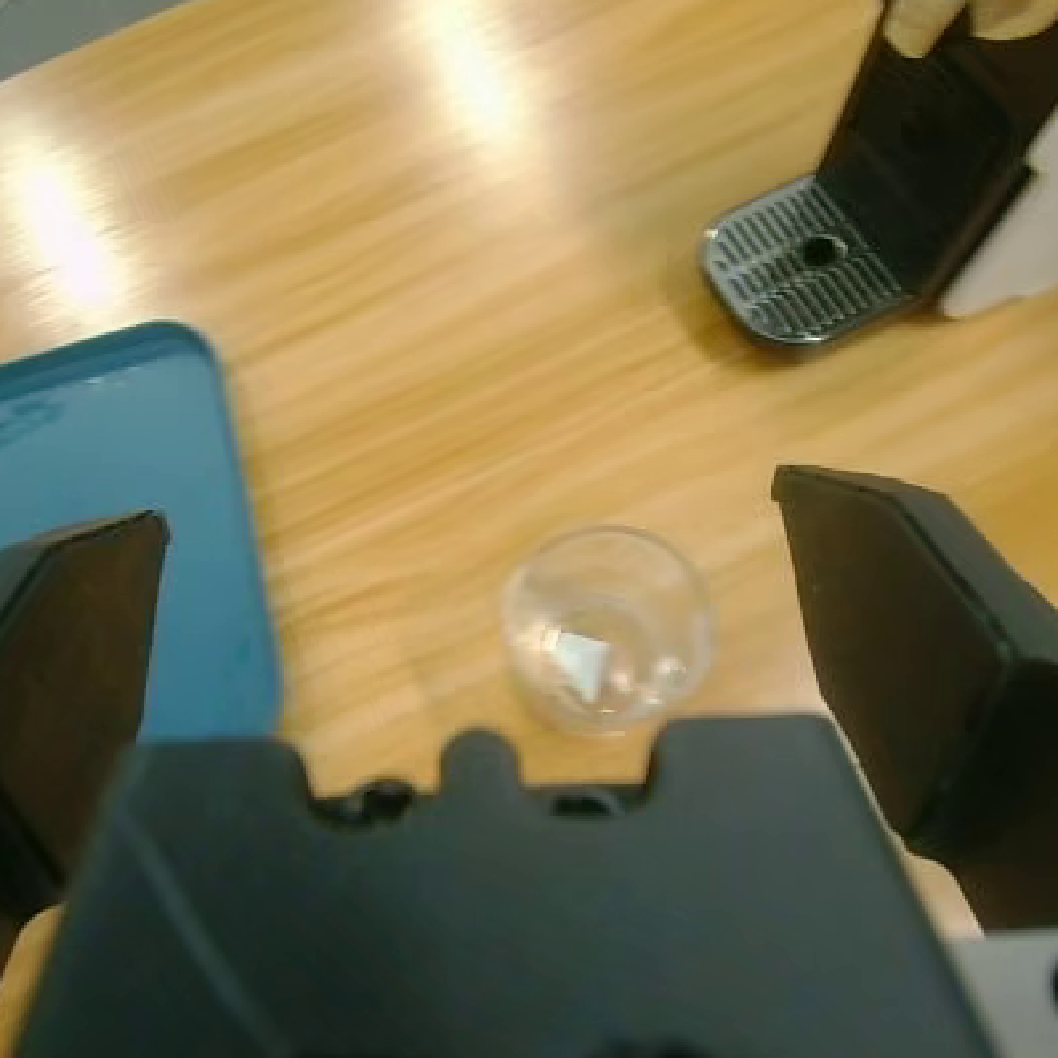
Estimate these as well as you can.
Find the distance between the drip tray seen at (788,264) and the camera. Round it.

In camera coordinates, the drip tray seen at (788,264) has a depth of 37 centimetres.

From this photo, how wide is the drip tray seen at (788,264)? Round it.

The span of the drip tray seen at (788,264) from edge to edge is 7 centimetres.

